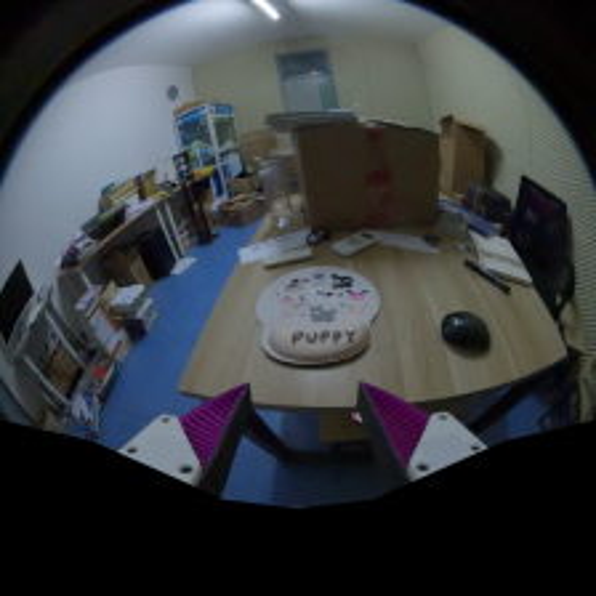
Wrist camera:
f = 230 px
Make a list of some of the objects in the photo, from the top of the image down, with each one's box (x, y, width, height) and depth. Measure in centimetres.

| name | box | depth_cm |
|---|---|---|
| cardboard box | [293, 122, 146, 109] | 54.7 |
| cardboard box | [239, 128, 38, 45] | 273.0 |
| clear plastic bottle | [258, 160, 35, 69] | 64.5 |
| cardboard box | [133, 170, 27, 30] | 187.2 |
| cardboard box | [229, 178, 24, 16] | 298.4 |
| cardboard box | [221, 197, 45, 29] | 265.4 |
| white paper sheet | [239, 229, 70, 34] | 62.8 |
| white paper sheet | [367, 229, 72, 26] | 59.9 |
| white calculator | [333, 231, 42, 24] | 56.9 |
| cardboard box | [101, 247, 51, 43] | 165.0 |
| black pen | [466, 261, 45, 32] | 39.1 |
| black computer mouse | [442, 311, 48, 40] | 29.5 |

